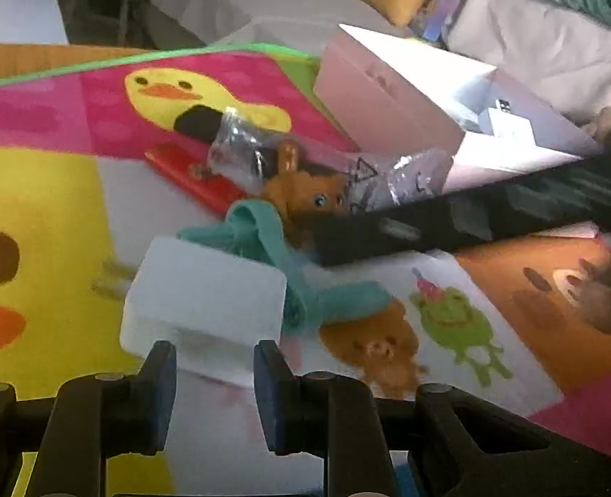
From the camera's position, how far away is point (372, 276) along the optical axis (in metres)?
0.268

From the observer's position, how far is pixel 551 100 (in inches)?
43.64

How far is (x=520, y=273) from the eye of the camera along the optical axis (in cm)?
32.3

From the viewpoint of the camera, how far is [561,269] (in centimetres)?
34.7

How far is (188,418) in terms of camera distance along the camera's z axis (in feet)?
0.551

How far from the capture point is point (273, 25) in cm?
105.8

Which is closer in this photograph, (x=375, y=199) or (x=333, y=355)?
(x=333, y=355)

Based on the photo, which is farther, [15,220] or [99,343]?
[15,220]

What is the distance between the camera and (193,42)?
1.356 meters

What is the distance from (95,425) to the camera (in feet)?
0.254

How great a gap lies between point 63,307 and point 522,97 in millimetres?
456

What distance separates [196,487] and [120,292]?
3.44 inches

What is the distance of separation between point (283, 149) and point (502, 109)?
224 mm

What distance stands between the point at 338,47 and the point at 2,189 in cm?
29.5

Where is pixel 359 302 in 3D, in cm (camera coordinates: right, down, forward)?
(2.4, 2.3, 23.1)

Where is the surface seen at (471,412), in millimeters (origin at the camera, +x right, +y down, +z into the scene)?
(31, 29, 90)

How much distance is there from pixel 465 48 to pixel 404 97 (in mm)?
1136

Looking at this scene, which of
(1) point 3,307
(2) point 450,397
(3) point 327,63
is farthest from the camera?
(3) point 327,63

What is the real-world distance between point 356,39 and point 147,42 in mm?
1548

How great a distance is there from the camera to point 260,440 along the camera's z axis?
6.73 inches

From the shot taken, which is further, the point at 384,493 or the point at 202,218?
the point at 202,218

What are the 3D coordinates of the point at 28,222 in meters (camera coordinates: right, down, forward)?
(-0.120, -0.011, 0.208)

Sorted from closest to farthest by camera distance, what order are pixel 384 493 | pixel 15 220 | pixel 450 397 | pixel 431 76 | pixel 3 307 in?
pixel 384 493 → pixel 450 397 → pixel 3 307 → pixel 15 220 → pixel 431 76
